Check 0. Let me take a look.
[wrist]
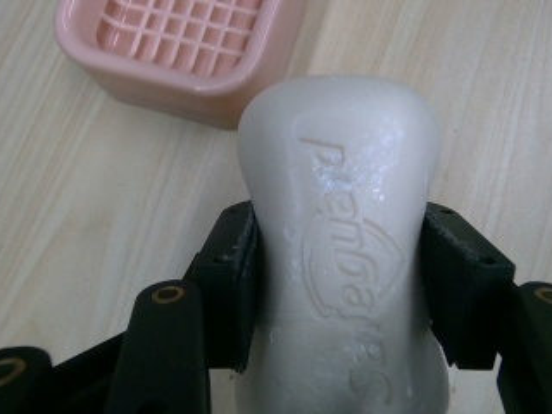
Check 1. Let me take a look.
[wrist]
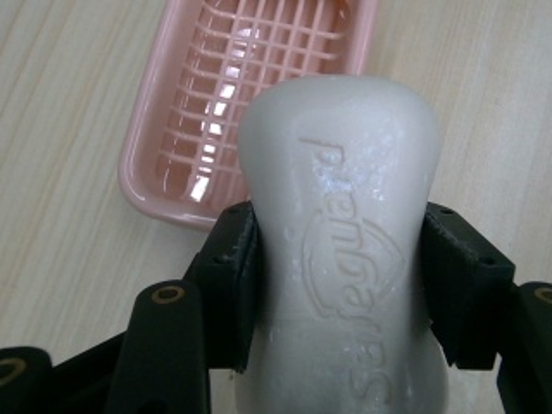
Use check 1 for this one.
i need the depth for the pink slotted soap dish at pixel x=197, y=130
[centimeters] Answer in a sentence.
The camera depth at the pink slotted soap dish at pixel x=197, y=130 is 16.8 centimeters.
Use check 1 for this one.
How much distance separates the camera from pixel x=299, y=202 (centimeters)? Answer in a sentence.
In camera coordinates, pixel x=299, y=202 has a depth of 7.3 centimeters.
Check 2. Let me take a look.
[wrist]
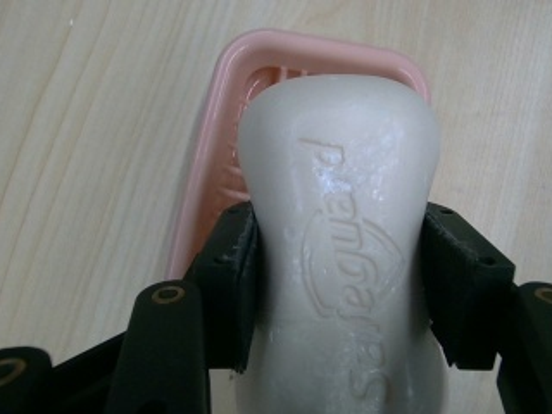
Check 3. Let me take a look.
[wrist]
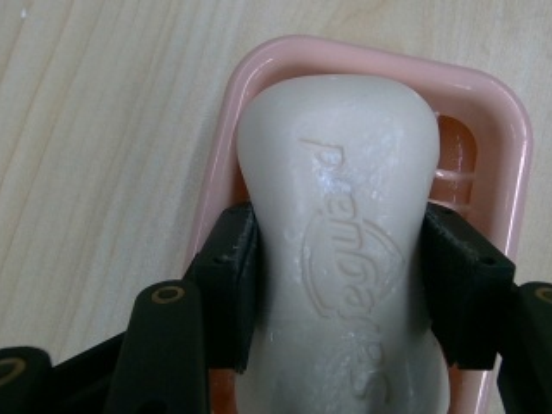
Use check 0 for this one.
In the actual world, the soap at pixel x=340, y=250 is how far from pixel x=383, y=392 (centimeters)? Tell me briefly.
Straight-line distance, the soap at pixel x=340, y=250 to pixel x=383, y=392: 2.7 centimeters.
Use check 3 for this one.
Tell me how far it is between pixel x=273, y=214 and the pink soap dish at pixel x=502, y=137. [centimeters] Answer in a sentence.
The pink soap dish at pixel x=502, y=137 lies at a distance from pixel x=273, y=214 of about 6.9 centimeters.
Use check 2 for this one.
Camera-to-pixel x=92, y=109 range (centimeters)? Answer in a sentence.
From where the picture was taken, pixel x=92, y=109 is about 18.7 centimeters away.
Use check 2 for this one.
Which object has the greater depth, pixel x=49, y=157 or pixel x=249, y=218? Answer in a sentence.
Between pixel x=49, y=157 and pixel x=249, y=218, the greater distance from the camera belongs to pixel x=49, y=157.
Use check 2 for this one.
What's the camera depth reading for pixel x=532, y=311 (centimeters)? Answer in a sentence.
The estimated depth of pixel x=532, y=311 from the camera is 5.9 centimeters.
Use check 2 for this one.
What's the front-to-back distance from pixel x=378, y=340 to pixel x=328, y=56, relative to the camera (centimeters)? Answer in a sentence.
The extra depth of pixel x=328, y=56 over pixel x=378, y=340 is 7.8 centimeters.
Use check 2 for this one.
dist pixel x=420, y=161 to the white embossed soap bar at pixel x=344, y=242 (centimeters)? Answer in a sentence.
A string stretched from pixel x=420, y=161 to the white embossed soap bar at pixel x=344, y=242 would measure 2.4 centimeters.
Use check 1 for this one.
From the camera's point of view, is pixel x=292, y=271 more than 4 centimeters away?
Yes
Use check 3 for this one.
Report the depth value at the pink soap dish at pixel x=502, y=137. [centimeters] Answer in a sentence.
Measured from the camera, the pink soap dish at pixel x=502, y=137 is 9.8 centimeters away.
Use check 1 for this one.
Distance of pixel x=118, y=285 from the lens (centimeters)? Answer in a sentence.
Pixel x=118, y=285 has a depth from the camera of 17.8 centimeters.
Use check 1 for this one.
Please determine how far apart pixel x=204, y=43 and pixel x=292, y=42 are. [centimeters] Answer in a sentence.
Pixel x=204, y=43 and pixel x=292, y=42 sit about 4.0 centimeters from each other.
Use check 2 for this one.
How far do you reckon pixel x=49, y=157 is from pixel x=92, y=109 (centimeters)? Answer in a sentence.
The distance of pixel x=49, y=157 from pixel x=92, y=109 is about 3.1 centimeters.
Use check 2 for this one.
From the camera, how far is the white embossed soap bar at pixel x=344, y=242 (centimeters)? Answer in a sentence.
In camera coordinates, the white embossed soap bar at pixel x=344, y=242 has a depth of 7.1 centimeters.
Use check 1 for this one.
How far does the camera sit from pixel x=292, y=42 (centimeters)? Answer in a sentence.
The range from the camera to pixel x=292, y=42 is 16.8 centimeters.
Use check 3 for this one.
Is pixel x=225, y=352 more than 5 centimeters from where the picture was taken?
Yes
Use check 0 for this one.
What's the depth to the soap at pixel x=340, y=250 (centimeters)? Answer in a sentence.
Measured from the camera, the soap at pixel x=340, y=250 is 7.1 centimeters away.
